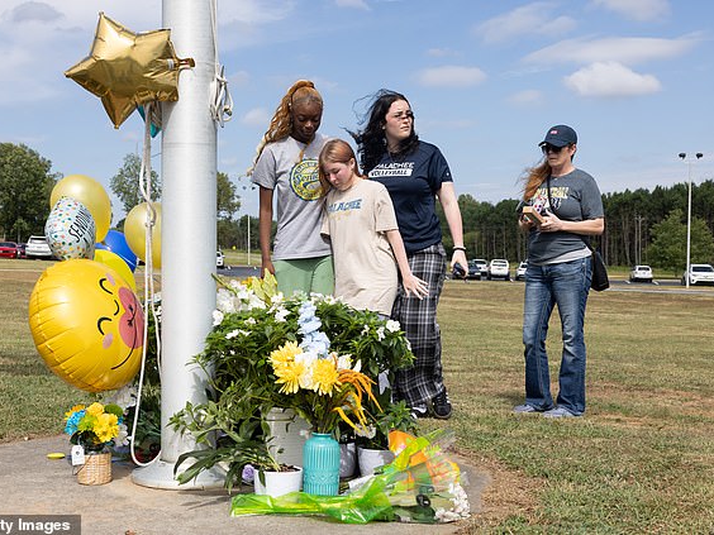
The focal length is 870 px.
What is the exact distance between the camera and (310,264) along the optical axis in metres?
5.20

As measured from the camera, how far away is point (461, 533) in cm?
355

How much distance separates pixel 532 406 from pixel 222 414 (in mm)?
3314

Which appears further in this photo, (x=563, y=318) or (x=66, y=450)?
(x=563, y=318)

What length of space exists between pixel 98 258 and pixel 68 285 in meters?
2.05

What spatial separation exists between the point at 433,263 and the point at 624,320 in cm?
1769

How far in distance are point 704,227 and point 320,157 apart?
79.2m

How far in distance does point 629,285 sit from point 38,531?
5238 cm

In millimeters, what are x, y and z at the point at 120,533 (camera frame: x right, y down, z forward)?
(-923, 1040, 3417)

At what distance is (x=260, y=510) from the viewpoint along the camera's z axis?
3.74m

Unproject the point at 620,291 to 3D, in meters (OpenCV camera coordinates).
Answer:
(12.05, 1.10, 39.97)

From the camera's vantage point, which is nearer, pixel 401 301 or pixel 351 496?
pixel 351 496

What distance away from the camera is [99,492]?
13.3 ft

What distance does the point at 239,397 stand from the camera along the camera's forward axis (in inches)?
162

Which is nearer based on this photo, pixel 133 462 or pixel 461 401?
pixel 133 462

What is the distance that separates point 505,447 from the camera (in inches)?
206

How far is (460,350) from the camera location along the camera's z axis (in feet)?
41.1

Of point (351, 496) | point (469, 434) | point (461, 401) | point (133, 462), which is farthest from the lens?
point (461, 401)

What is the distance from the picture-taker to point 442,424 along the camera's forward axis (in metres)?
6.07

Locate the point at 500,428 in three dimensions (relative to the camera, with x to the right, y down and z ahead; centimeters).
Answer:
(97, 109, 592)

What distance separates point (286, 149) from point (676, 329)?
16186 millimetres

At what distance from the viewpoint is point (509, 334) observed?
1654 cm

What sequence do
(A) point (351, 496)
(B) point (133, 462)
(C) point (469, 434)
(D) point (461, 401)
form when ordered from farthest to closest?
1. (D) point (461, 401)
2. (C) point (469, 434)
3. (B) point (133, 462)
4. (A) point (351, 496)
